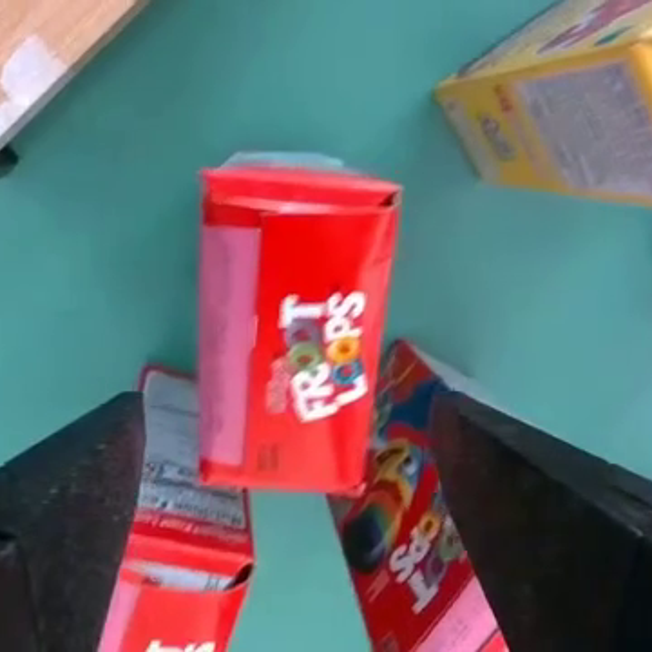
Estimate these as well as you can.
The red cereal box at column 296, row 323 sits 3.1 centimeters from the gripper's fingertips.
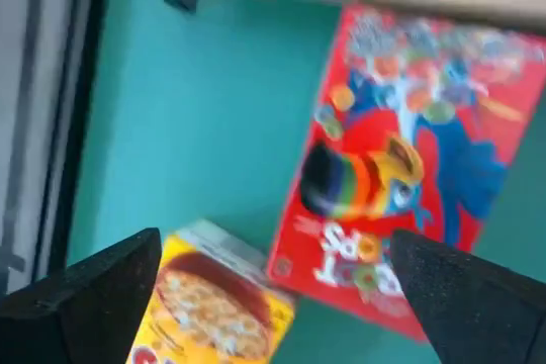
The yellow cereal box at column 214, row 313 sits 7.0 centimeters from the gripper's fingertips.
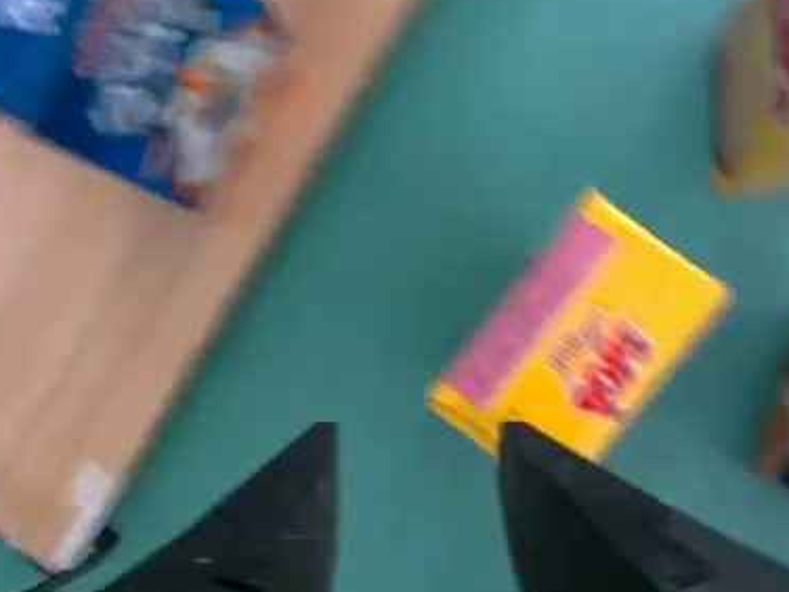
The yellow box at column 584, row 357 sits 8.4 centimeters from the gripper's fingertips.
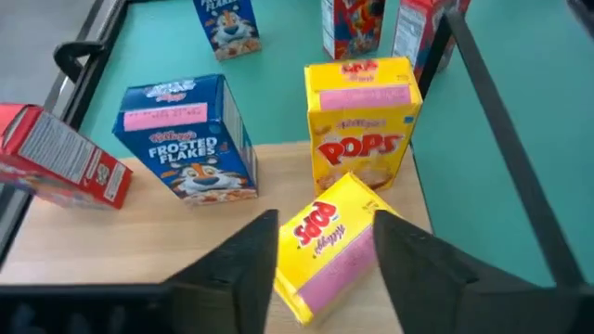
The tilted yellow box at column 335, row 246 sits 3.4 centimeters from the gripper's fingertips.
